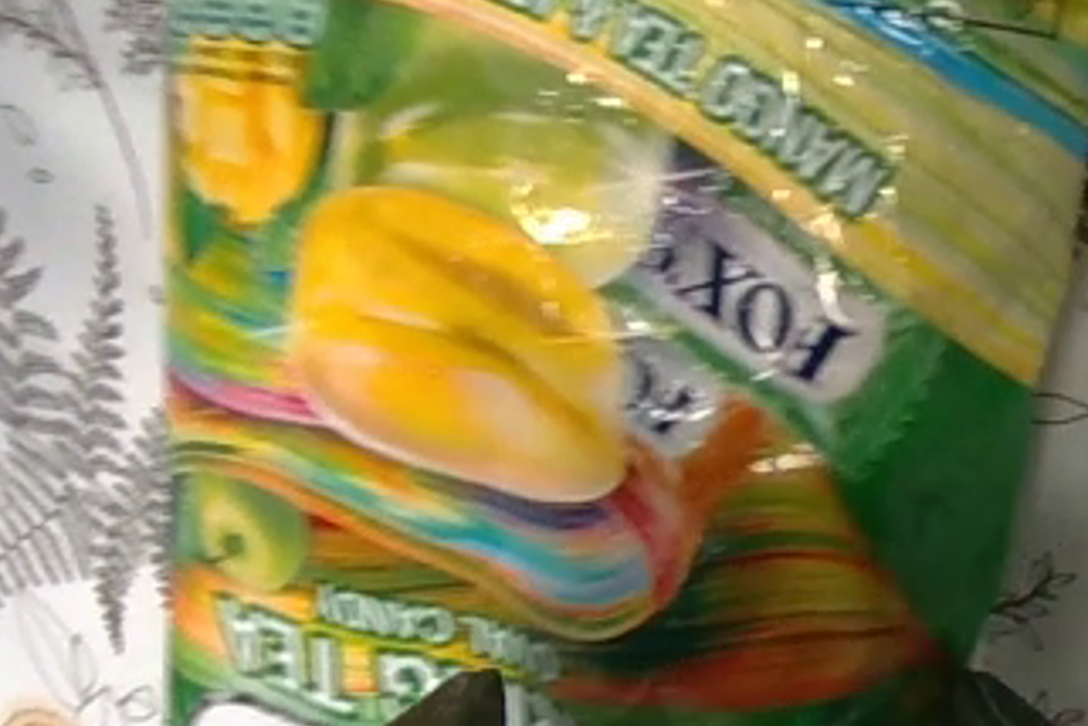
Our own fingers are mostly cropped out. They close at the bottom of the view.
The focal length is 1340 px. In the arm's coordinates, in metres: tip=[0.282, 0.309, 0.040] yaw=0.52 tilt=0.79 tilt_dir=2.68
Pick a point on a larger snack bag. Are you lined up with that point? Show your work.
Larger snack bag: at (621, 228)
Where the gripper would land, going straight down: (721, 701)
Offset right in the image ≈ -0.006 m
Offset up in the image ≈ 0.052 m
Image right, in the arm's axes = (cos(yaw), sin(yaw)) = (cos(0.52), sin(0.52)) = (0.868, 0.497)
Image up, in the arm's axes = (-sin(yaw), cos(yaw)) = (-0.497, 0.868)
Move = offset right × image right + offset up × image up = -0.006 × (0.868, 0.497) + 0.052 × (-0.497, 0.868) = (-0.031, 0.042) m
New position = tip + move = (0.282, 0.309) + (-0.031, 0.042) = (0.251, 0.351) m
Distance to move = √((-0.031)² + 0.042²) = 0.052 m
Lined up (within 0.02 m)? 0.052 ≥ 0.02, so no
